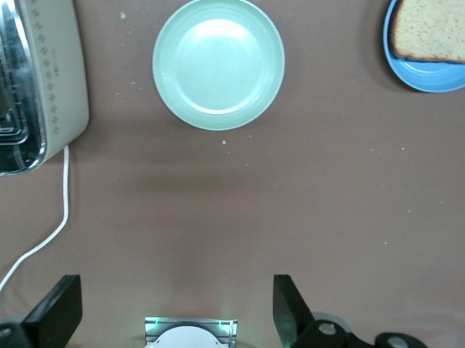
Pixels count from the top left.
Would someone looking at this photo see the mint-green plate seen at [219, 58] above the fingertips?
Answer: Yes.
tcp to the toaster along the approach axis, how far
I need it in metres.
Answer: Around 0.172 m forward.
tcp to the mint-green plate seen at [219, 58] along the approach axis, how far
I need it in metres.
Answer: Around 0.357 m forward.
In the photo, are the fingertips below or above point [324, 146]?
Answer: The fingertips appear below point [324, 146] in the photo.
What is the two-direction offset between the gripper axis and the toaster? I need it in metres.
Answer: Go 0.183 m left and 0.193 m up.
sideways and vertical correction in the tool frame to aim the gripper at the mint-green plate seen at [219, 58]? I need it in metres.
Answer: You'd move 0.041 m right and 0.187 m up.
